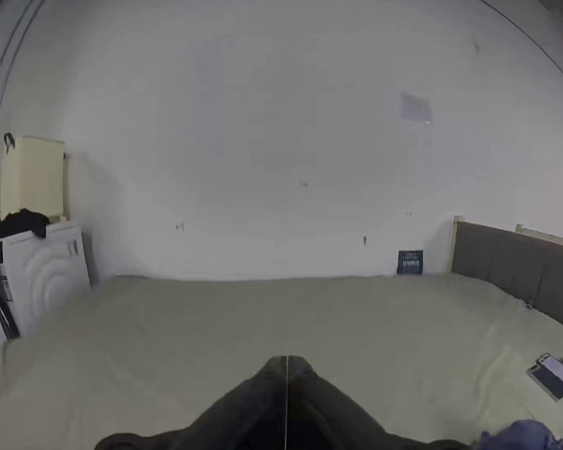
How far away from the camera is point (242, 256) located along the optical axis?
3.930 feet

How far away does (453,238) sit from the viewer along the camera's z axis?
47.63 inches

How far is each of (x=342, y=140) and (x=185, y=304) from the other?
1070mm

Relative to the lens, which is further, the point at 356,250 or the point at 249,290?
the point at 356,250

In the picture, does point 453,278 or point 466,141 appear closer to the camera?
point 453,278

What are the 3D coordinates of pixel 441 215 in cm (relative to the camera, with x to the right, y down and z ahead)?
(97.6, -8.9, 124.0)

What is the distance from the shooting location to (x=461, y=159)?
1216 mm

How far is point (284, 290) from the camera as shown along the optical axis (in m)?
0.979

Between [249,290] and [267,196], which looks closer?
[249,290]

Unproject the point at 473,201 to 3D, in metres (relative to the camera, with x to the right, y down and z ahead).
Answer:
(1.267, -0.205, 1.244)

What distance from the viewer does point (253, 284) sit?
106.4 cm

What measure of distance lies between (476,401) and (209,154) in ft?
4.490

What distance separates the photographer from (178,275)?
1186mm

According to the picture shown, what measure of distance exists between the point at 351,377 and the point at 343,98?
1271mm

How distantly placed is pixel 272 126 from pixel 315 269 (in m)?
0.779

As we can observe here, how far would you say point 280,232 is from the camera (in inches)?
47.21

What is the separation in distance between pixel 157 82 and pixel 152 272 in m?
1.087

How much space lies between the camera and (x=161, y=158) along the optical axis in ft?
3.739

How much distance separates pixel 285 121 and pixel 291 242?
0.627 m

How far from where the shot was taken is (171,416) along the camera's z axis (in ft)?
0.998

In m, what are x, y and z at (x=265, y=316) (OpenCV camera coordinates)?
(-0.053, 0.299, 0.732)
